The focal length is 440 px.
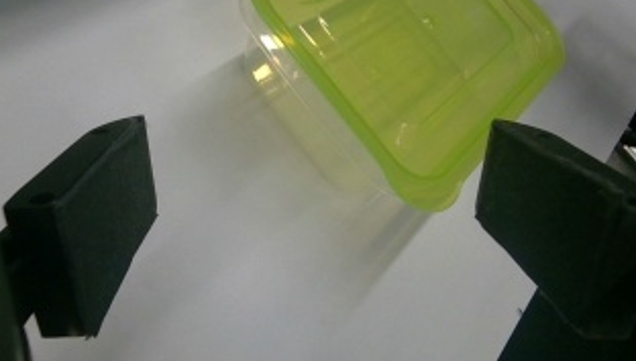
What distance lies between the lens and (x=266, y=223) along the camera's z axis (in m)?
0.18

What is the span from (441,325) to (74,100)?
175 mm

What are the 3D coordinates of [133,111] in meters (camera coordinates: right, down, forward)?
(-0.071, -0.027, 0.165)

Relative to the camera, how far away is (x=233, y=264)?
164mm

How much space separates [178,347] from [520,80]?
18.1 centimetres

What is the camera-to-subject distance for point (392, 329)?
18.6 centimetres

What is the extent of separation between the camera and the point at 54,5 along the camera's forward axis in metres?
0.16

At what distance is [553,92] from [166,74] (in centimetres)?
25.5

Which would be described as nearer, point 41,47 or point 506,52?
point 41,47

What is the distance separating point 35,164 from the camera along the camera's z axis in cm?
14.3

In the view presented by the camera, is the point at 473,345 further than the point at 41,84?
Yes

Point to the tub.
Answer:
(400, 47)

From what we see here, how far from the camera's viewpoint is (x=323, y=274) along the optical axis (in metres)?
0.18

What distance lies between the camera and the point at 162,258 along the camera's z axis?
0.501 ft

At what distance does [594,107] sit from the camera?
0.32 meters

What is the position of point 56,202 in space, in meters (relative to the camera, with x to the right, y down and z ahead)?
(-0.039, 0.003, 0.063)

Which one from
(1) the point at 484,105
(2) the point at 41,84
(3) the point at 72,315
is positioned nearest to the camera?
(3) the point at 72,315

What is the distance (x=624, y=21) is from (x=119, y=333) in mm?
458
